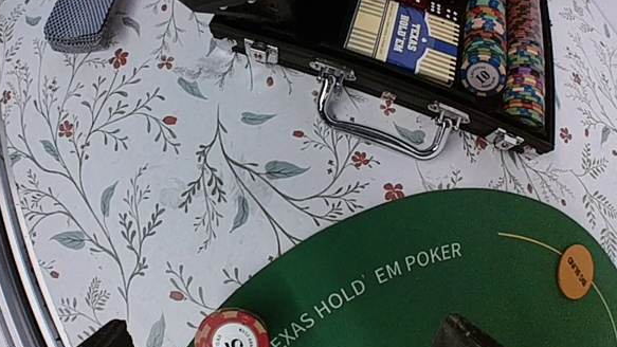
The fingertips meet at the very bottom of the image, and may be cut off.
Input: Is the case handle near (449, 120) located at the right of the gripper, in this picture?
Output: Yep.
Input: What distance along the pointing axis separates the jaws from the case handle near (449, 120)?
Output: Still 17.4 centimeters.
